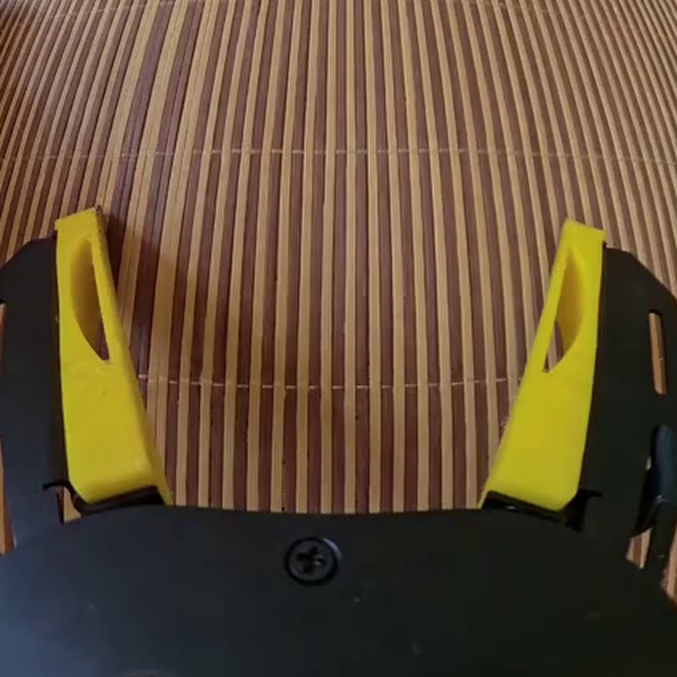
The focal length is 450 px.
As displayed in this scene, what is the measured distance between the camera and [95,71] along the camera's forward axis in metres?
0.140

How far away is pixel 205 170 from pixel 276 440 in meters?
0.087

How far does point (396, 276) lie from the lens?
0.134 meters

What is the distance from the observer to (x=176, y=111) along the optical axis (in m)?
0.138

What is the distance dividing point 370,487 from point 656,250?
12.3 cm

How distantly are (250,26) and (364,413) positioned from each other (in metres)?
0.144

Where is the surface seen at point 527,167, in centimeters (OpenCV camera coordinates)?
(6.5, -5.5, 13.6)

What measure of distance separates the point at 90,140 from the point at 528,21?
0.180m

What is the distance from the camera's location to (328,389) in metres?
0.131

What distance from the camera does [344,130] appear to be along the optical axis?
137 mm

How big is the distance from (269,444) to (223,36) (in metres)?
0.145

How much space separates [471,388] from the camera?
0.131m

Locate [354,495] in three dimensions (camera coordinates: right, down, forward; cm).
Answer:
(0.5, 4.5, 12.9)

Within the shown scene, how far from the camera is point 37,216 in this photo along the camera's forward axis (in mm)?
136

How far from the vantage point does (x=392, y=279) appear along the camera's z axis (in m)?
0.133

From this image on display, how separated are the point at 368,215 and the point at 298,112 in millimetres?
44

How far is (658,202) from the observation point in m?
0.136

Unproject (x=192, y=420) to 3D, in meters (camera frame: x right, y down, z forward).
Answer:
(-0.042, 0.025, 0.131)
